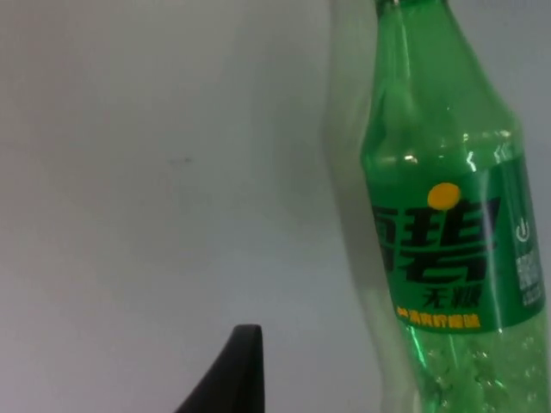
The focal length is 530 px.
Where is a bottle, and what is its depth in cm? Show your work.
Position in the image: (442, 151)
Edges: (375, 219), (529, 196)
Size in the image = √((529 − 375)² + (219 − 196)²) = 156 px
Actual size ≈ 5.7 cm
Depth = focal length × actual size / size in the image = 530 × 5.7 / 156 = 19.4 cm
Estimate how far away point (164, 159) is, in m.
0.21
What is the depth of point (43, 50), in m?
0.20
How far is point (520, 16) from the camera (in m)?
0.25
